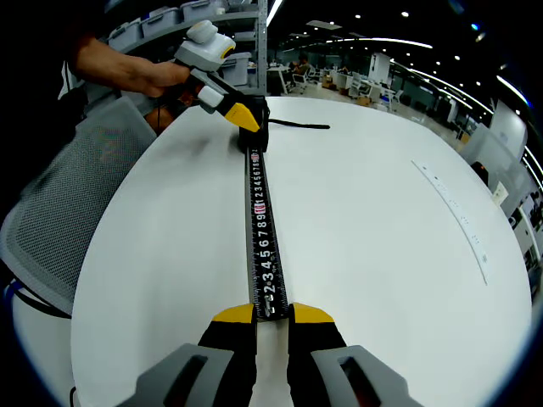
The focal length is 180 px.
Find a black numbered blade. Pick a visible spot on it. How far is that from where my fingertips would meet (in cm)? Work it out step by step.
Where the fingertips would meet: at (279, 298), depth: about 12.5 cm
Black numbered blade: at (270, 301), depth: about 11.3 cm
Forward = object depth - fingertip depth = 11.3 - 12.5 = -1.2 cm
Right of the fingertips: about -0.7 cm
Down from the fingertips: about -0.3 cm
Straight-line distance = sqrt(forward^2 + right^2 + down^2) = sqrt((-1.2)^2 + (-0.7)^2 + (-0.3)^2) = 1.4 cm
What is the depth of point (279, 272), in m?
0.134
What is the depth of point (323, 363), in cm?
4.6
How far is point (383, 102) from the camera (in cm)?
318.0
